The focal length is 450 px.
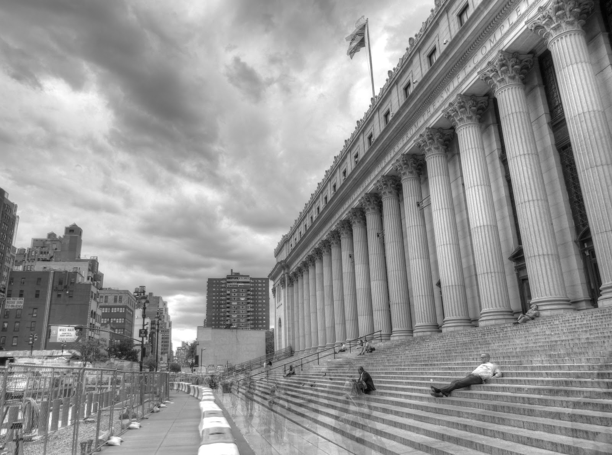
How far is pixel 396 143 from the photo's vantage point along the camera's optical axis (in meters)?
32.2

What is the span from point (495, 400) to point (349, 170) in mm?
34732

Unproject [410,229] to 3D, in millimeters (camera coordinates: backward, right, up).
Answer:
(-30359, 7095, -155)

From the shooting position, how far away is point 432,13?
28000 mm

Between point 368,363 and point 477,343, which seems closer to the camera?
point 477,343

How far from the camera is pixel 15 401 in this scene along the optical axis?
7.93 meters

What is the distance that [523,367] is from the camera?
1229 cm

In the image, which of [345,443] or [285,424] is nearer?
[345,443]

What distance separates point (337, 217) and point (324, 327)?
12509 mm

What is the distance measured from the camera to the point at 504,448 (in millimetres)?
7609

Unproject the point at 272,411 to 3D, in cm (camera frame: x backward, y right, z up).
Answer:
(-2145, -160, -880)

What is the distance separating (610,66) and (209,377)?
5769 cm

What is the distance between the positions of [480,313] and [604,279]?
7733 millimetres

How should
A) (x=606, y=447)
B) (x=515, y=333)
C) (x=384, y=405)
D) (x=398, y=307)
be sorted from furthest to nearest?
1. (x=398, y=307)
2. (x=515, y=333)
3. (x=384, y=405)
4. (x=606, y=447)

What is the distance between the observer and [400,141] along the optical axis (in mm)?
31609

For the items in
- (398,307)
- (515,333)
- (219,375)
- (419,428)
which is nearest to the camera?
(419,428)

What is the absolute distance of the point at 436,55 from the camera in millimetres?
27766

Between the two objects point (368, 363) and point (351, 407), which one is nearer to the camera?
point (351, 407)

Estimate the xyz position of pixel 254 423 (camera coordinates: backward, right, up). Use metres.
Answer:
(-17.94, -2.05, -7.80)

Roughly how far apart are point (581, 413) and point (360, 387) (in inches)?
358

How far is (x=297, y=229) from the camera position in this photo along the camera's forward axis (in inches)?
2665

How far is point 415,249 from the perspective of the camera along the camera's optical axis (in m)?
29.8

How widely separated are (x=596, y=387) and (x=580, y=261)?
12.2m
